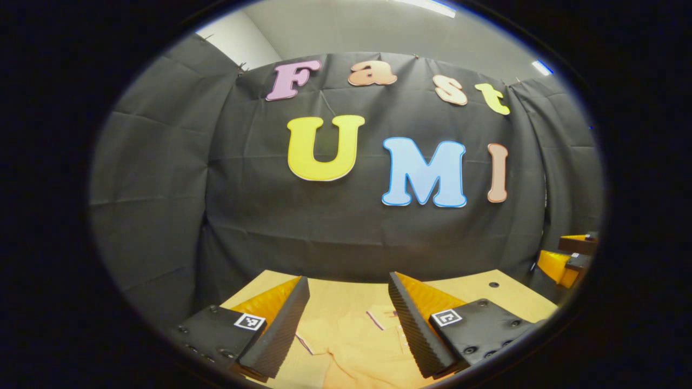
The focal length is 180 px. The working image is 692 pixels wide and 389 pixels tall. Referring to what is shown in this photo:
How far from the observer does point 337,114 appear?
2.437ft

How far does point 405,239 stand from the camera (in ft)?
2.255

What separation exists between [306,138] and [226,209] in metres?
0.583

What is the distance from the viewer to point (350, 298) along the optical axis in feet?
1.817

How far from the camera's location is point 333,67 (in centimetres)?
74.3

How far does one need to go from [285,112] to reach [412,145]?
2.166 feet

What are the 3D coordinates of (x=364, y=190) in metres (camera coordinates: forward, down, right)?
(0.731, -0.039, 0.076)

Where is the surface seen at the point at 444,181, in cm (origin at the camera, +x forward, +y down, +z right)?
(66.8, -8.5, 42.8)

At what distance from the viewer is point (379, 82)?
2.392 ft

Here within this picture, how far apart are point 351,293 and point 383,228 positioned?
0.338m

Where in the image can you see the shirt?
[351,340]

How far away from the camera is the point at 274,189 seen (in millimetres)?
744

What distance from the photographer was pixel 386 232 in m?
0.708

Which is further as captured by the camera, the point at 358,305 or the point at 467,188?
the point at 467,188

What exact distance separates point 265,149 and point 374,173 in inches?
21.41

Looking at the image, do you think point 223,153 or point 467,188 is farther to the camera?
point 223,153

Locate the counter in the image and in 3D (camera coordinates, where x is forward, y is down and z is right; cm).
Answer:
(476, 289), at (47.7, 44.1, 55.4)

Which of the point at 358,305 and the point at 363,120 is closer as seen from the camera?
the point at 358,305

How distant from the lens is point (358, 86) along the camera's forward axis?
2.423 ft
